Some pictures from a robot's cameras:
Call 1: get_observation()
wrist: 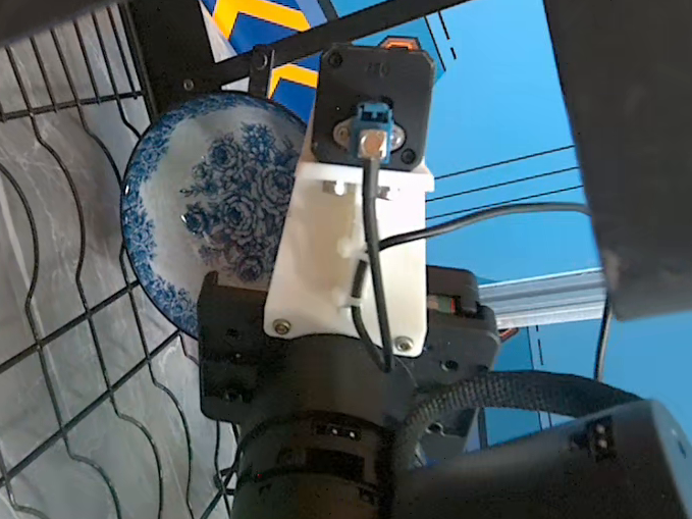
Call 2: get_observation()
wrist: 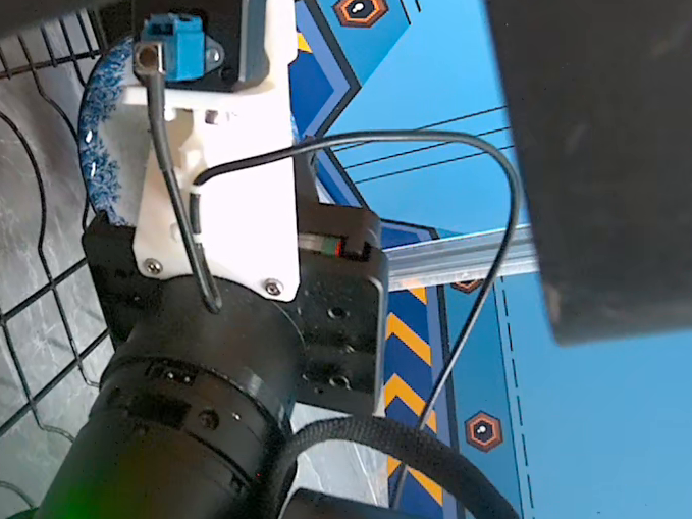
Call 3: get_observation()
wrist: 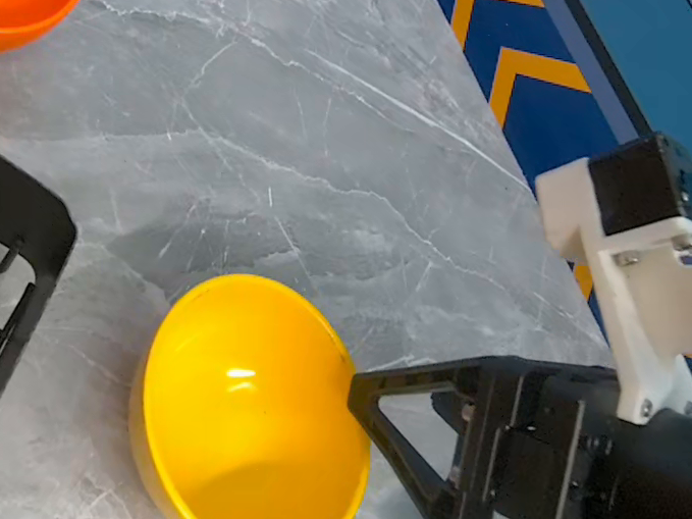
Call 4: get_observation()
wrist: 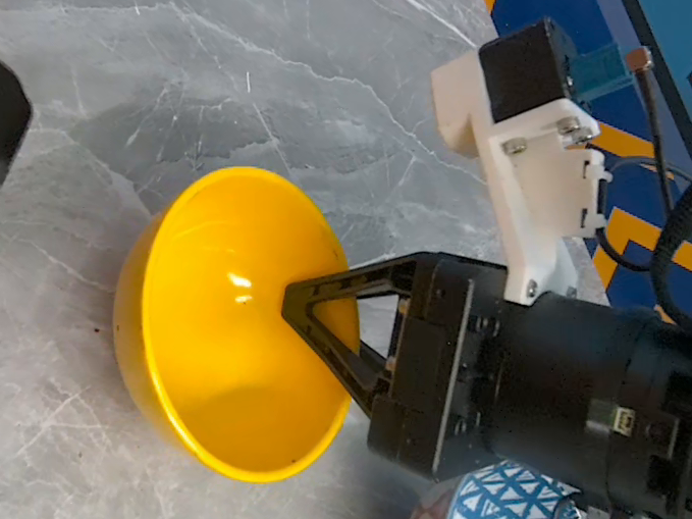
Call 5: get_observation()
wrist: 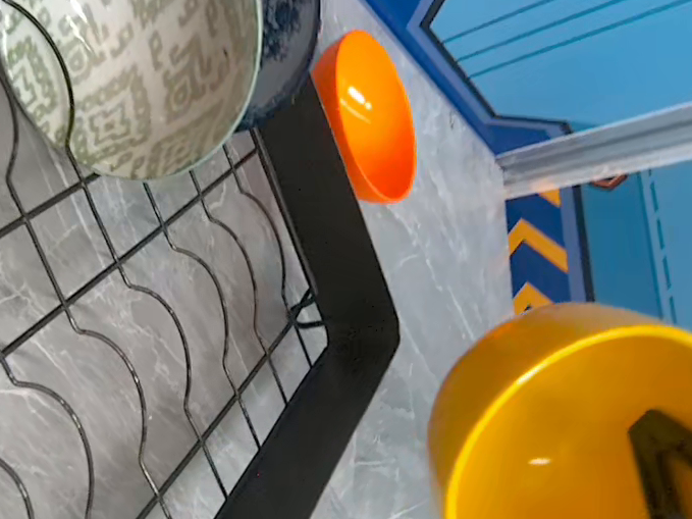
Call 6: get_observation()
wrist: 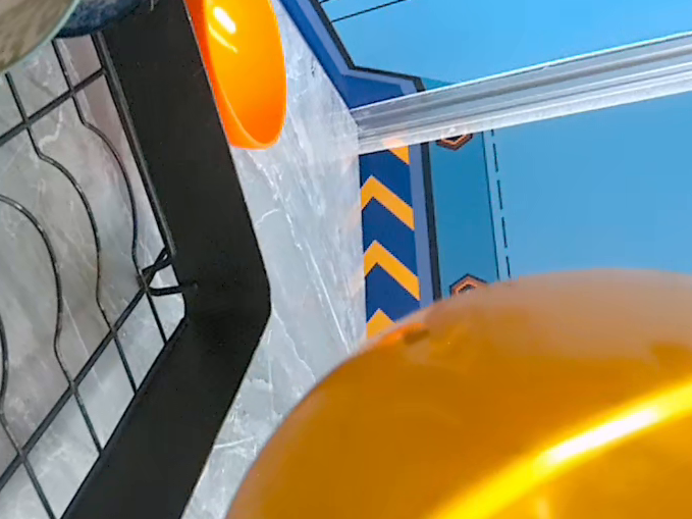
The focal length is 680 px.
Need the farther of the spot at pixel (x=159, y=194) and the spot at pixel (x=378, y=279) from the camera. the spot at pixel (x=378, y=279)
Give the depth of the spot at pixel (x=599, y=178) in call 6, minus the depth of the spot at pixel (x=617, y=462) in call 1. 68.7cm
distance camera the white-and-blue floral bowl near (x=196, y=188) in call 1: 35.5cm
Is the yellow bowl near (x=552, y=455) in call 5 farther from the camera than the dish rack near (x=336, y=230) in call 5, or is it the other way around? the dish rack
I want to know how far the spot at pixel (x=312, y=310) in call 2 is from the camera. 21.8cm
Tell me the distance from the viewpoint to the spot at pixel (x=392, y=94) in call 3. 53.5cm
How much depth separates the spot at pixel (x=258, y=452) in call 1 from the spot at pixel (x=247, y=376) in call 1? 4.1cm
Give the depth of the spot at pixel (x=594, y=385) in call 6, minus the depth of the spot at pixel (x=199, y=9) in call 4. -29.4cm
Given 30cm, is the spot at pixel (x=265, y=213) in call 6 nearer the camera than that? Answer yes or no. no
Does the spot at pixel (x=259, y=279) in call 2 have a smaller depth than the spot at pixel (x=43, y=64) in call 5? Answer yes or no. yes
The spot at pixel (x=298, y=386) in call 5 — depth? 40.8cm
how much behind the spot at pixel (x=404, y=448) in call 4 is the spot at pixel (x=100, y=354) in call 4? 4.2cm
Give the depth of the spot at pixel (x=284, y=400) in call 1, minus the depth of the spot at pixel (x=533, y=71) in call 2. 14.8cm
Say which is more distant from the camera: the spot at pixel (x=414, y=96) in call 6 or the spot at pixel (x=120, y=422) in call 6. the spot at pixel (x=414, y=96) in call 6
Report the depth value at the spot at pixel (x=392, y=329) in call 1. 22.9cm
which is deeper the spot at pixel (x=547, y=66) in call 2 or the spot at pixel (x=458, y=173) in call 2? the spot at pixel (x=458, y=173) in call 2
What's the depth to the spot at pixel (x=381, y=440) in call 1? 21.2cm
